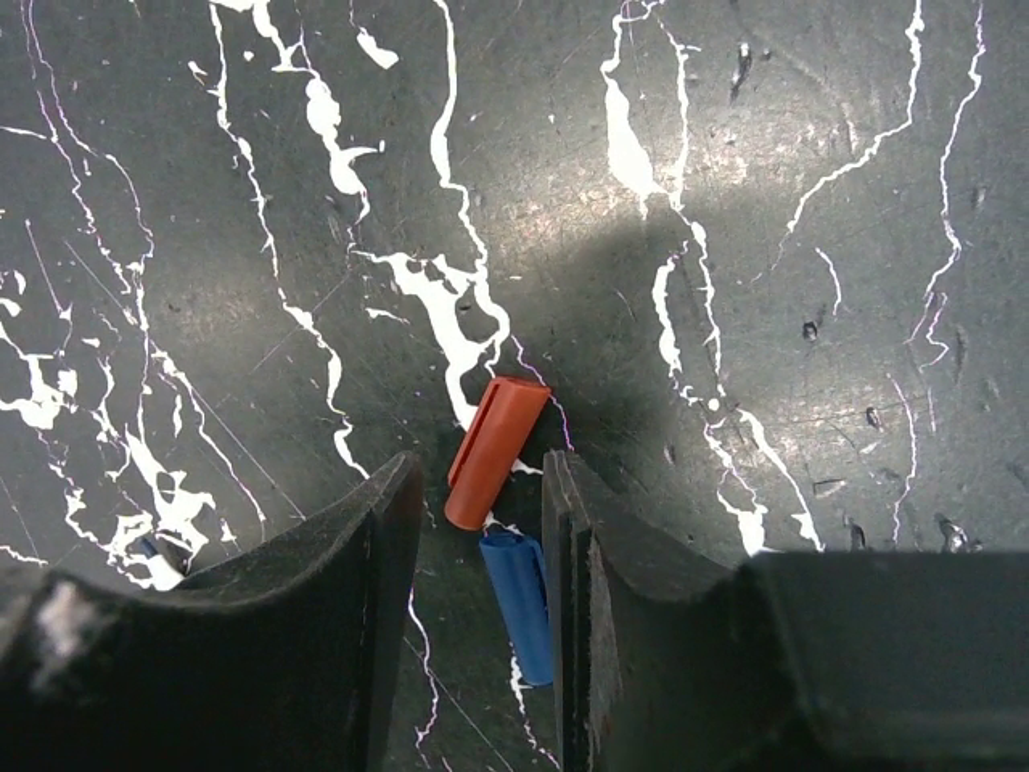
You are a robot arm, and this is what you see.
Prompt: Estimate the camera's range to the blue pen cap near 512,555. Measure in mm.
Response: 161 millimeters.

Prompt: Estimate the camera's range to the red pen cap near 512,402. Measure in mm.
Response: 152 millimeters.

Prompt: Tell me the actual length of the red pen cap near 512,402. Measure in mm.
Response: 41 millimeters.

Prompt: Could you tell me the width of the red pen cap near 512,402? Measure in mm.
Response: 14 millimeters.

